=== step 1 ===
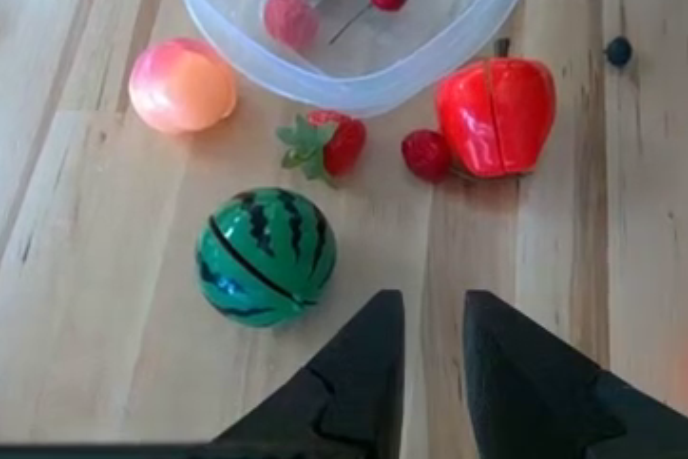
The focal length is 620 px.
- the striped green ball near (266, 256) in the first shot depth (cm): 25
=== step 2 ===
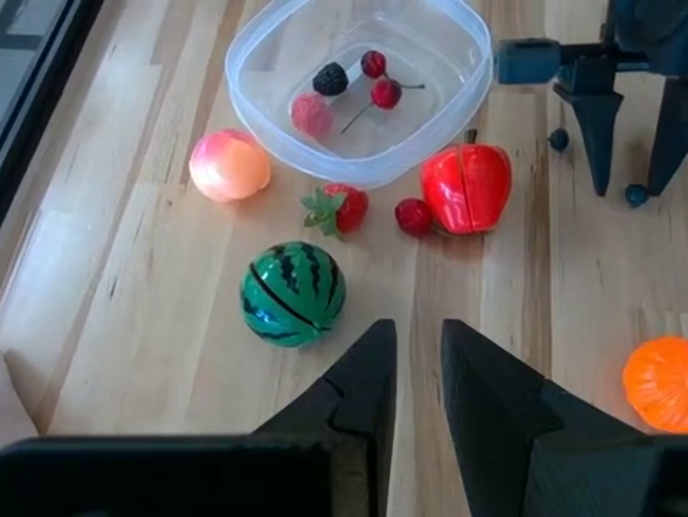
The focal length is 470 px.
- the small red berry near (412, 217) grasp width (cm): 2
